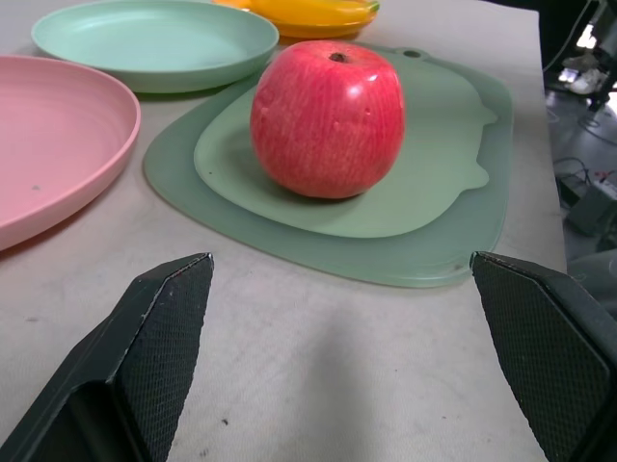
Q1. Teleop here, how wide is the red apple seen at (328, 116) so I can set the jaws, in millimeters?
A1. Approximately 71 millimeters.

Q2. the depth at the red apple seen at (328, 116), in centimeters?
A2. Approximately 15.9 centimeters.

